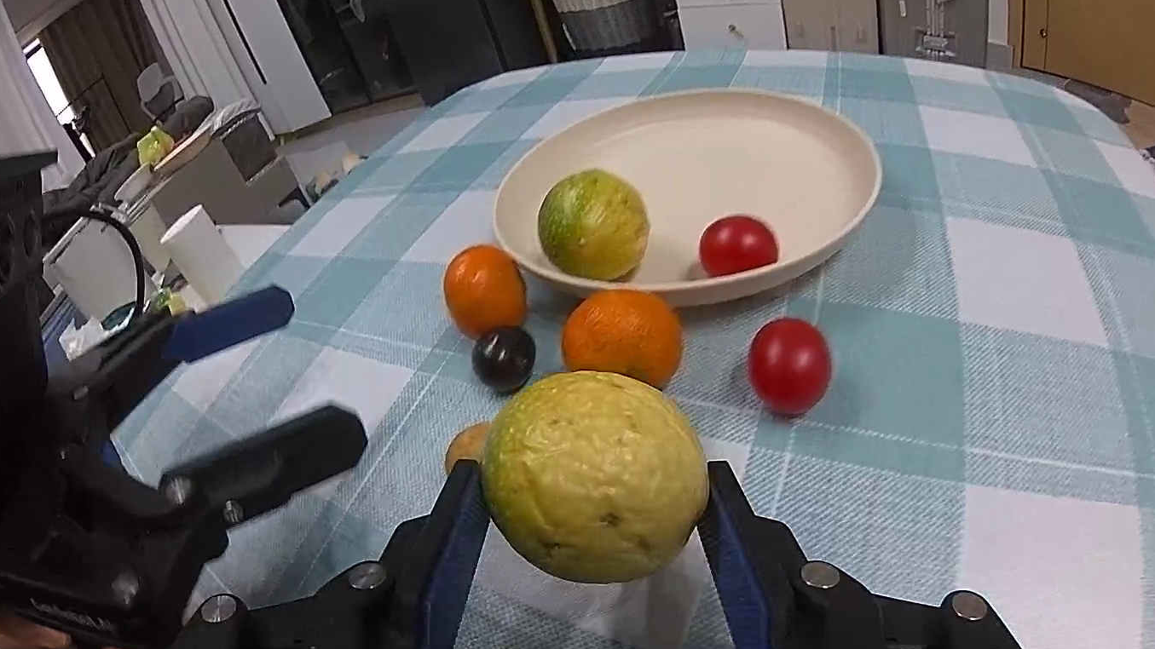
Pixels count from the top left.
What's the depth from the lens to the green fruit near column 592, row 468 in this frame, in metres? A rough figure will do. 0.09 meters
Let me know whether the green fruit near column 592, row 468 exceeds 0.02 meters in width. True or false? true
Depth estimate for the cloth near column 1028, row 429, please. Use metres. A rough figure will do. 0.13 meters
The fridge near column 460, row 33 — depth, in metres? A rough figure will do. 1.76 meters
